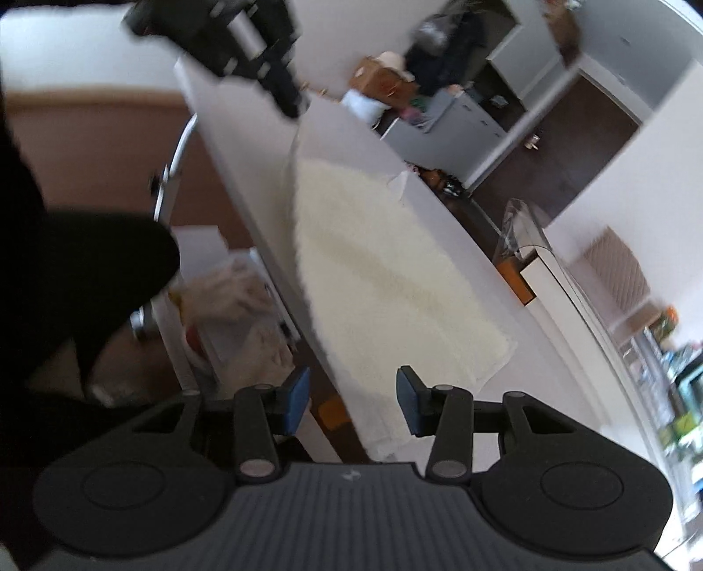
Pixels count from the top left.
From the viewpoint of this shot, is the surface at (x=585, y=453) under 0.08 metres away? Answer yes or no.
yes
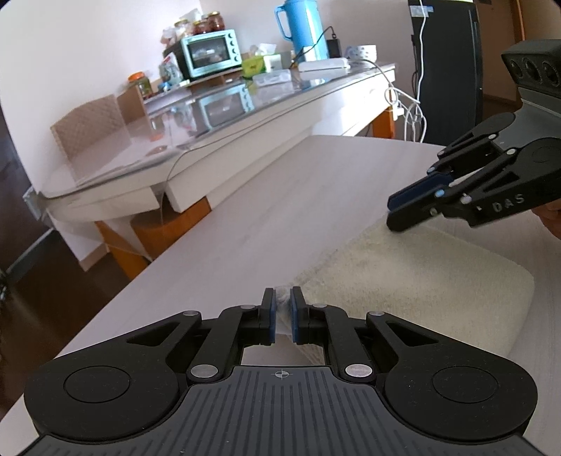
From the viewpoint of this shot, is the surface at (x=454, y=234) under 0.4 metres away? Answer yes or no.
yes
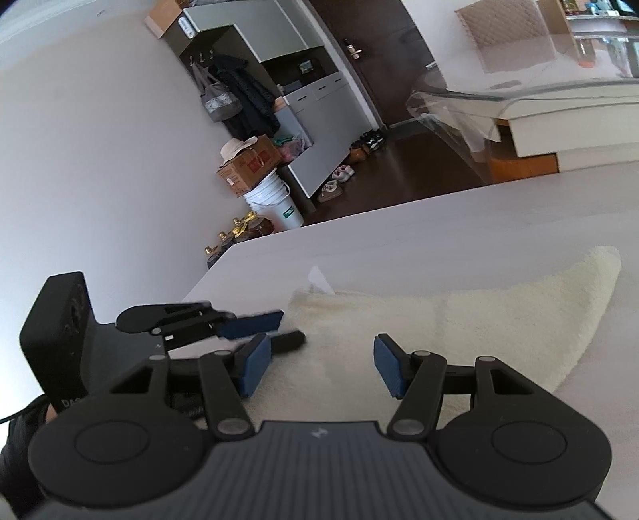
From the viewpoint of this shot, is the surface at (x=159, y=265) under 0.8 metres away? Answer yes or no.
no
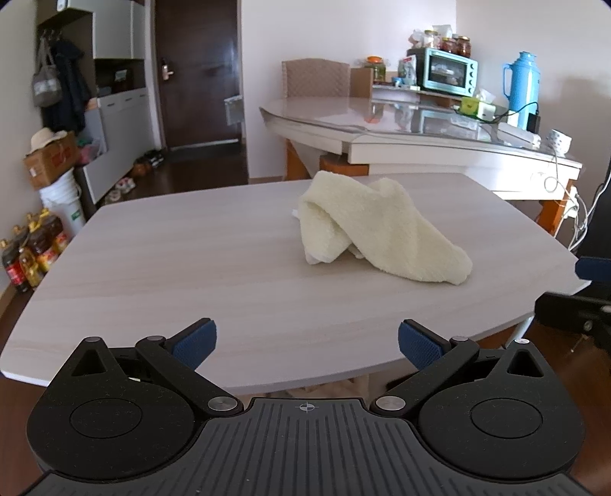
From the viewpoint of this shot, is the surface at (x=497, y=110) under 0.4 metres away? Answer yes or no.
no
